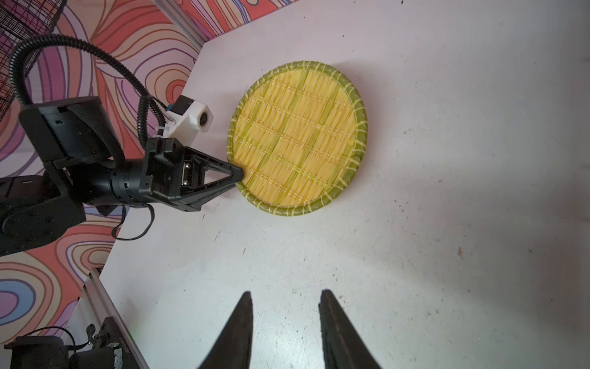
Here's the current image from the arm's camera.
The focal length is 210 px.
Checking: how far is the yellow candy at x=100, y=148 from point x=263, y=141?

I can't answer that: there isn't a yellow candy in the photo.

what depth is the yellow striped plate at

0.272 metres

